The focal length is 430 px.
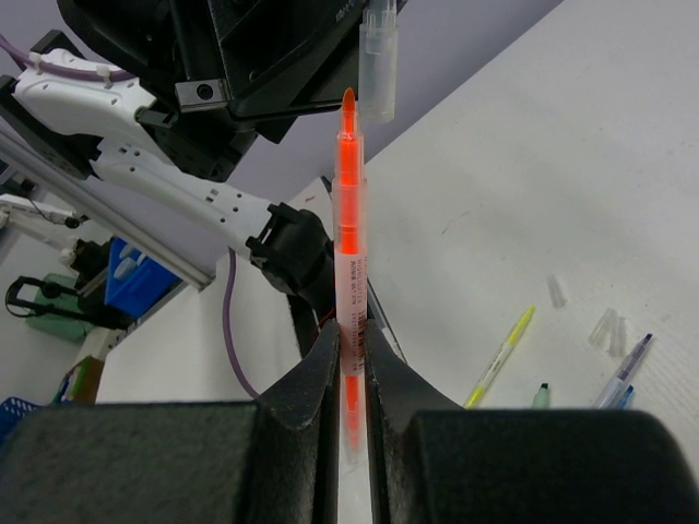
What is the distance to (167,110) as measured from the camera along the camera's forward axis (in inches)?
11.23

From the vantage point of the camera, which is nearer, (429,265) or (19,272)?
(429,265)

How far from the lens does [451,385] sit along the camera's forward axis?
1.346 feet

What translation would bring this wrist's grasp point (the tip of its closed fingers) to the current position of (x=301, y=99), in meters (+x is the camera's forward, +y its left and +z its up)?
(0.009, 0.019, 0.081)

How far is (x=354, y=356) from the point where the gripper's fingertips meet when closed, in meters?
0.015

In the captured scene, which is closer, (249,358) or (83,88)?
(83,88)

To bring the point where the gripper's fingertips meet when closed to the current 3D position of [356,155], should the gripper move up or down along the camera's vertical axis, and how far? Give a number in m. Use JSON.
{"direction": "up", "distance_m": 0.048}

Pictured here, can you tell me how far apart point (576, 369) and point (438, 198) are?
0.294m

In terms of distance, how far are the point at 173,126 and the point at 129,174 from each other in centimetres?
20.3

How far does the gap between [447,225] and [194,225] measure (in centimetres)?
46.9

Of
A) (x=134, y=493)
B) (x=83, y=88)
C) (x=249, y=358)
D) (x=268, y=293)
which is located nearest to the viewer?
(x=134, y=493)

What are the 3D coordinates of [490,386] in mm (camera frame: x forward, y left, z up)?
(388, -120, -107)

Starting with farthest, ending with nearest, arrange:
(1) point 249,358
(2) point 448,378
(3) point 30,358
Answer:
(3) point 30,358
(1) point 249,358
(2) point 448,378

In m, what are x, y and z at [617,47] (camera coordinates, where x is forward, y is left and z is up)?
(0.535, -0.327, 0.279)

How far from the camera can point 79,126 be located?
14.52 inches

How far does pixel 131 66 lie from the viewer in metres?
0.234

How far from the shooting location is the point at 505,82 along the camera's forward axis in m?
0.634

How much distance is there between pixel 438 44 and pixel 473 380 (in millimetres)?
556

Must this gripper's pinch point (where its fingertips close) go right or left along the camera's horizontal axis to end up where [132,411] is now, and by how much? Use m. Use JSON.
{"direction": "left", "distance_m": 0.016}

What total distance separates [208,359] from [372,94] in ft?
2.082

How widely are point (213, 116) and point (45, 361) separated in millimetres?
2722

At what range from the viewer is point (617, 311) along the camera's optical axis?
1.177 ft

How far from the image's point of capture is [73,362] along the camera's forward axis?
8.141ft

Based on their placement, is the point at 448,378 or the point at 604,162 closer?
the point at 448,378

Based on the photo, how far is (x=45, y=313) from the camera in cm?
173.0

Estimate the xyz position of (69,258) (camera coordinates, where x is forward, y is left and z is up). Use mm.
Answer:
(1339, 910, 33)

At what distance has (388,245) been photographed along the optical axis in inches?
22.95
